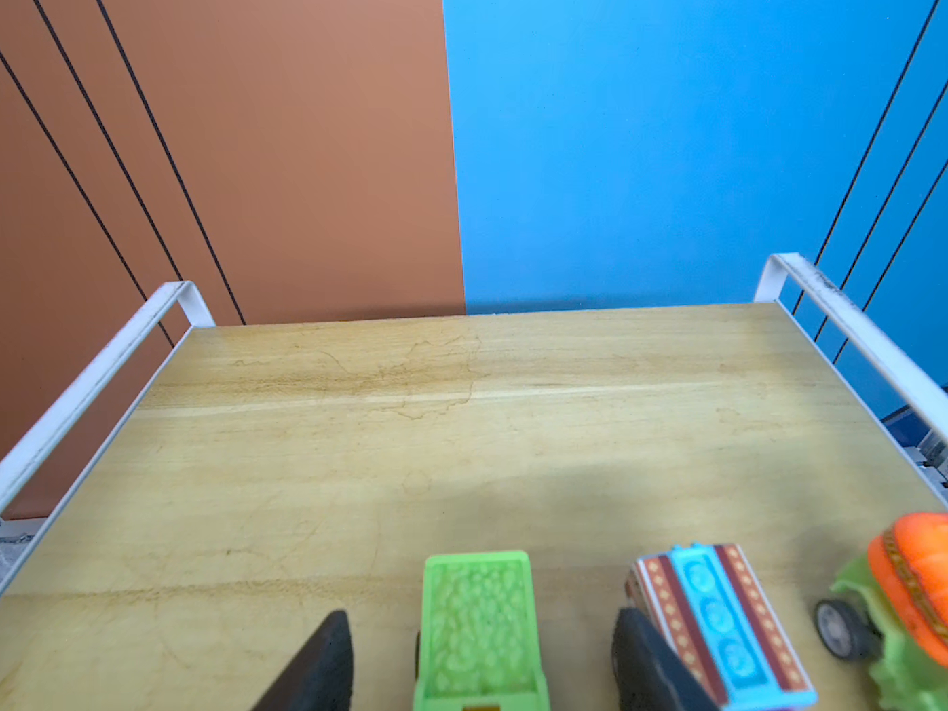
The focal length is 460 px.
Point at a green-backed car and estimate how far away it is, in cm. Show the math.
Location: (479, 681)
Endpoints: (417, 676), (543, 670)
Size in pixels = √((543 − 417)² + (676 − 670)²) = 126 px
Real size ≈ 2.5 cm
Depth = focal length × real size / size in pixels = 460 × 2.5 / 126 = 9.1 cm
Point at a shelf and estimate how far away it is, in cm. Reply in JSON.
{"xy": [904, 366], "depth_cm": 15.2}
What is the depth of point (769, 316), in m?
0.215
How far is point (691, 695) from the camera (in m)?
0.069
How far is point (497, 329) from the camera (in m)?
0.217
